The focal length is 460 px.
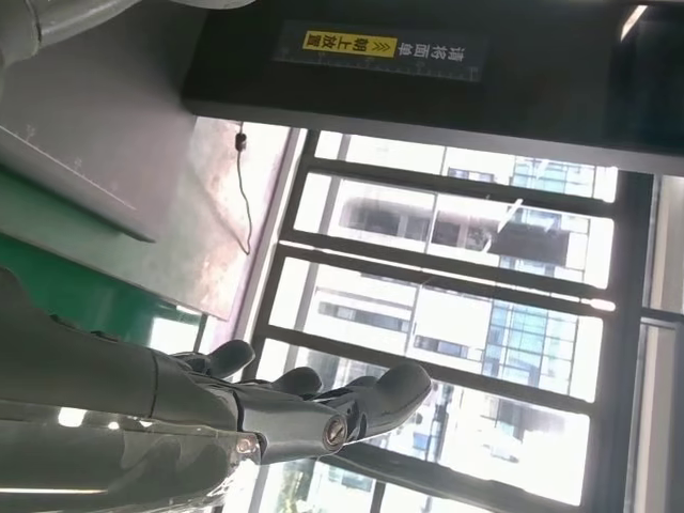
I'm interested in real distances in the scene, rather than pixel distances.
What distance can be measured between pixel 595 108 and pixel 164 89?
0.389 meters

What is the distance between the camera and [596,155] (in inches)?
16.31

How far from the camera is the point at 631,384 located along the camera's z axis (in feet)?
7.922

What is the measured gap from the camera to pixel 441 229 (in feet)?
10.273

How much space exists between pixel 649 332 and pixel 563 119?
2581 millimetres

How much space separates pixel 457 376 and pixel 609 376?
757mm

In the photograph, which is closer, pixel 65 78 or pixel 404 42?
pixel 65 78

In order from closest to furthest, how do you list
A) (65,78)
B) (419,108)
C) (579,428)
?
(65,78) → (419,108) → (579,428)

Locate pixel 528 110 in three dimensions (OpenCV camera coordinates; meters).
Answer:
(0.161, -0.127, 0.416)

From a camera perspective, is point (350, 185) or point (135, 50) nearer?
point (135, 50)

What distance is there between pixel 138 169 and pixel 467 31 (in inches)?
13.07

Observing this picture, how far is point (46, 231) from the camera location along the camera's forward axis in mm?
357

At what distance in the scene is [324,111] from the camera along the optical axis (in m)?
0.441

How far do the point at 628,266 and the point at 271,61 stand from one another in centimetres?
275.9

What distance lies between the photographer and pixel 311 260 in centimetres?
309.6

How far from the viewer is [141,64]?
0.394 metres

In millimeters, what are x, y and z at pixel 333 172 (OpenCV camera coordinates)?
(-63, -589, 3254)

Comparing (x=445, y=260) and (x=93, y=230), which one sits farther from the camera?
(x=445, y=260)

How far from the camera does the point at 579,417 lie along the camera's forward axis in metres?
2.472

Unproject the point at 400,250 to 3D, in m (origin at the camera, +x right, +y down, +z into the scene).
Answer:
(0.377, -0.038, 3.087)

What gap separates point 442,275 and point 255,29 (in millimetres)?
2647

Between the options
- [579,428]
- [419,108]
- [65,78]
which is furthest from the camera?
[579,428]

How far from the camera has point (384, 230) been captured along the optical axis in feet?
10.430
